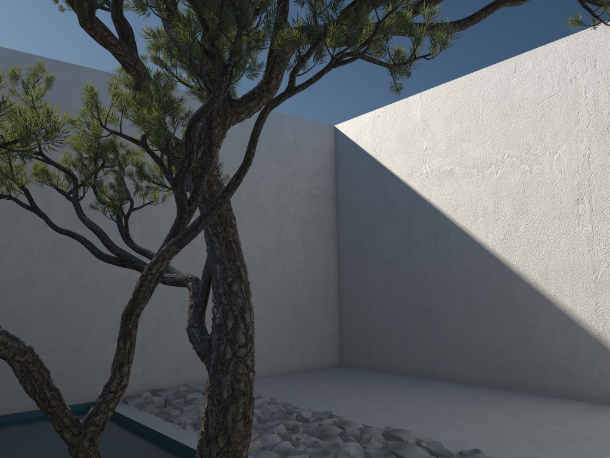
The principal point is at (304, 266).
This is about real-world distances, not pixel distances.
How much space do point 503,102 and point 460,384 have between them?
2447 mm

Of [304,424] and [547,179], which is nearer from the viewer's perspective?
[304,424]

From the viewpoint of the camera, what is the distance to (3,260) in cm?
392

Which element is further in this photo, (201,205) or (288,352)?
(288,352)

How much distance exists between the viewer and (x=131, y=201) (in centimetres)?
215

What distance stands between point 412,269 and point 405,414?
6.17 ft

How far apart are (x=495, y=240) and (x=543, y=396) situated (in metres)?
1.31

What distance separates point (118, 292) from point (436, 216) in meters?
2.94

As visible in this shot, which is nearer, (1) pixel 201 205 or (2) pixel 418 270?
(1) pixel 201 205

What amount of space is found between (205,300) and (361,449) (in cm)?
146

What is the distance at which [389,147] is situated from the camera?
543 centimetres

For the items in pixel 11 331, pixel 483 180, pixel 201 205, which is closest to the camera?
pixel 201 205

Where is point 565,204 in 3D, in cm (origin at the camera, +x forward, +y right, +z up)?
(403, 199, 48)

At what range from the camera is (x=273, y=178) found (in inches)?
217

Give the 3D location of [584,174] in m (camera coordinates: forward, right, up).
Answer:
(3.92, 2.08, 0.69)

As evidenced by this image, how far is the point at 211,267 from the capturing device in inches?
71.6

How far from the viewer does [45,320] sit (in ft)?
13.4

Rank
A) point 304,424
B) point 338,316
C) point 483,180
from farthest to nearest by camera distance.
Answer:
point 338,316 → point 483,180 → point 304,424

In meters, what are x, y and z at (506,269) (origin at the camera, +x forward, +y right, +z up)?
(4.40, 1.68, -0.02)

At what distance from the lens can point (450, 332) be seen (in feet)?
15.8

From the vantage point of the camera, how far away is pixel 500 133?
446 cm

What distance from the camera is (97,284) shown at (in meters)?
4.34

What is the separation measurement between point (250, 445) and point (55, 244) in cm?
239
